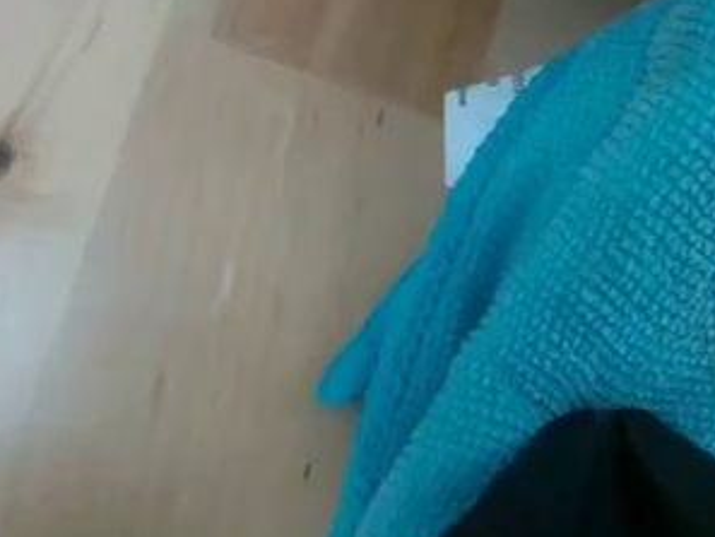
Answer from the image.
- For this image, is the surface at [518, 444] less than 20 centimeters away from the camera? (Y/N)
- Y
- depth of the surface at [477, 297]
- 13.0 centimeters
- What's the camera depth reading for the surface at [576, 343]?
- 10.6 centimeters
- What's the z-distance of the surface at [487, 434] from the camera?
- 10.7 centimeters
- What distance separates the surface at [487, 434] from the surface at [576, 343]?
- 1.8 centimeters
- For this image, determine the depth of the surface at [138, 51].
- 15.4 centimeters
